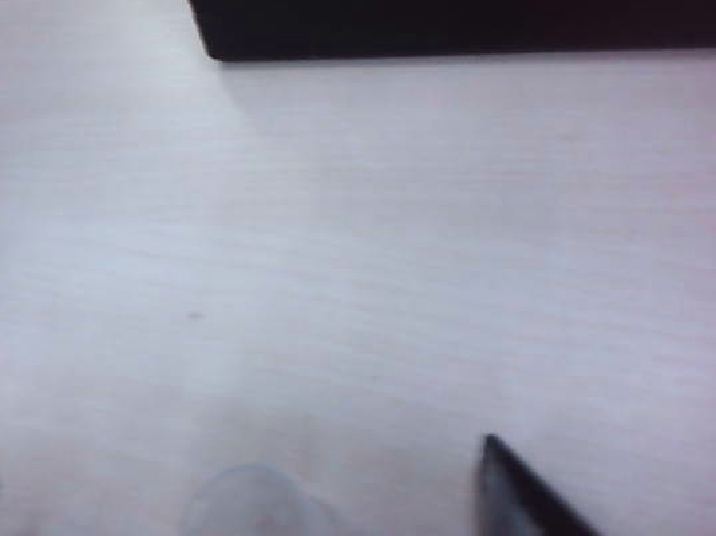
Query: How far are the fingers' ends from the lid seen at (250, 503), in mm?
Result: The lid seen at (250, 503) is 23mm away.
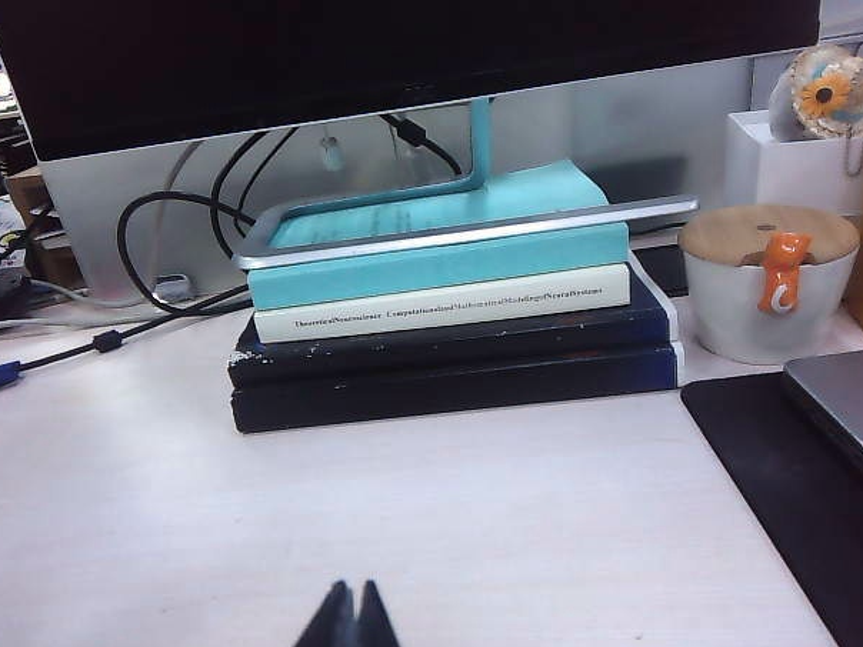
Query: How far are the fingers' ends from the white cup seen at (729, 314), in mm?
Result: The white cup seen at (729, 314) is 381mm away.
